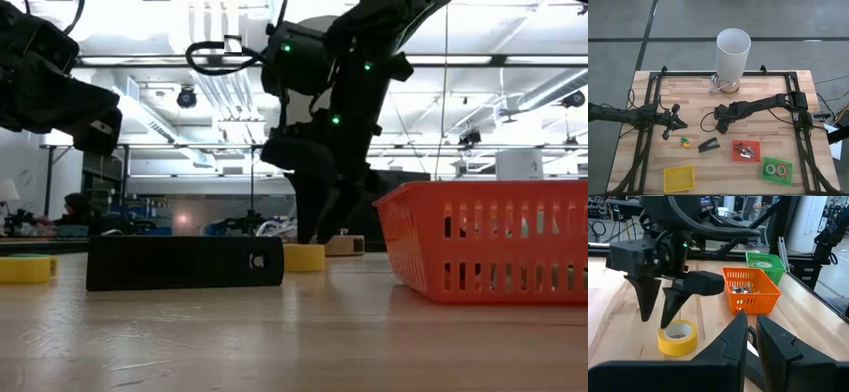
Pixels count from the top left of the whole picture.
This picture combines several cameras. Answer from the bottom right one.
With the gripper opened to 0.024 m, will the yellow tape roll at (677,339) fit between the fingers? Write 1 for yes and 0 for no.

0

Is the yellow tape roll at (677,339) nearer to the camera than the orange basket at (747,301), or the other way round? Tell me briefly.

The yellow tape roll, by the look of it.

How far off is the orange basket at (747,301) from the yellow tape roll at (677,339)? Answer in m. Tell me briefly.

About 0.157 m.

